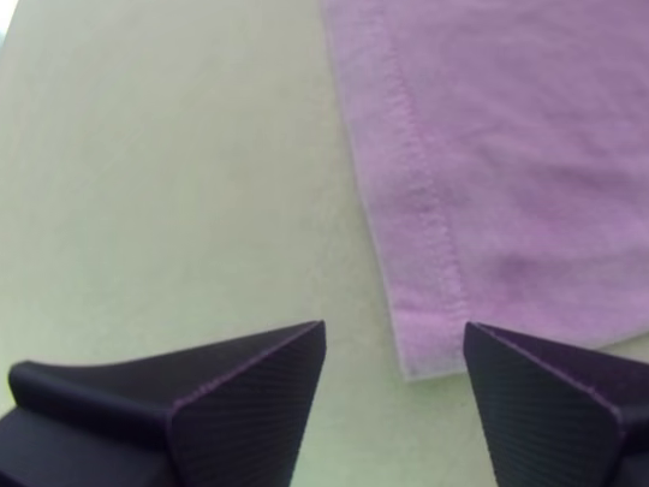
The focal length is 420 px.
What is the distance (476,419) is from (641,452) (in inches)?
3.79

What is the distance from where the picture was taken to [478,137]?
0.423 ft

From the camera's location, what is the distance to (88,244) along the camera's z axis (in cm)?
18.1

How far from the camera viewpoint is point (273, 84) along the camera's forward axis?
6.06 inches

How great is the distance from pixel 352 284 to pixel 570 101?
99mm

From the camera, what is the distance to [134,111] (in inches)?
6.98

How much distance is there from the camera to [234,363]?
0.220 feet

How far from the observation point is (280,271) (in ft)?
0.486

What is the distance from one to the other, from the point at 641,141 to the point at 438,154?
0.075m

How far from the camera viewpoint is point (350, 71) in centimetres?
14.4

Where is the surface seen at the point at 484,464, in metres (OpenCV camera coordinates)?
(0.053, 0.078, 0.122)

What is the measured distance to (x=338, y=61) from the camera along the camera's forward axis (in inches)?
5.75

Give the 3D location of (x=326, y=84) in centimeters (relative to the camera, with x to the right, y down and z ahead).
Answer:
(-0.1, -5.9, 14.7)

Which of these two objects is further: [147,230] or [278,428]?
[147,230]

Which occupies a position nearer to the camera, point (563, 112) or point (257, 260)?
point (563, 112)

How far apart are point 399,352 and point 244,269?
63 mm

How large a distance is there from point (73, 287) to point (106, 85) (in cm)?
10.4

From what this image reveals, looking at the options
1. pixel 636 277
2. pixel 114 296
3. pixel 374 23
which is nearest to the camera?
pixel 636 277

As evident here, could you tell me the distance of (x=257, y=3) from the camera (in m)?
0.160

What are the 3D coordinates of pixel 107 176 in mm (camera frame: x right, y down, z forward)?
(-106, -31, 180)

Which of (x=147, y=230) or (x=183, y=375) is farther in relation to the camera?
(x=147, y=230)

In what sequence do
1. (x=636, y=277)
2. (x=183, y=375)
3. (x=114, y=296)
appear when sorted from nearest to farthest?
(x=183, y=375) → (x=636, y=277) → (x=114, y=296)

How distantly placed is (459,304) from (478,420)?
0.041 metres
